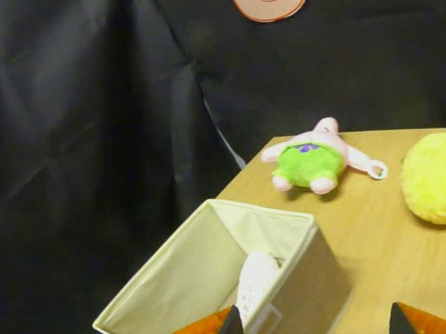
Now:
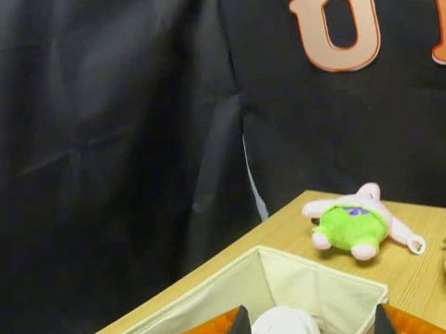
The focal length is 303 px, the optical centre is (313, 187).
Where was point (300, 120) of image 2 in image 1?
[252, 74]
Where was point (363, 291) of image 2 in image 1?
[296, 224]
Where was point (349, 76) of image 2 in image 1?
[286, 23]
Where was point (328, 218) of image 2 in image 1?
[284, 159]
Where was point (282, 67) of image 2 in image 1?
[222, 29]
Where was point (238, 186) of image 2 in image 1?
[214, 148]
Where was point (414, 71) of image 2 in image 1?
[345, 5]
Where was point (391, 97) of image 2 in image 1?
[329, 34]
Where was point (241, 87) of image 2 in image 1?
[191, 57]
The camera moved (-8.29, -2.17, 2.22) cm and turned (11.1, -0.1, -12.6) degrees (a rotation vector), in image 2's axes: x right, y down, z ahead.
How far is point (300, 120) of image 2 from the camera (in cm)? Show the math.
Same point in image 1: (252, 74)
Lens distortion: too large to triangulate
Depth by eye ≈ 100.5 cm
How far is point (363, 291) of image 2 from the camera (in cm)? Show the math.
Same point in image 1: (296, 224)
Lens distortion: too large to triangulate
Depth by eye ≈ 28.6 cm
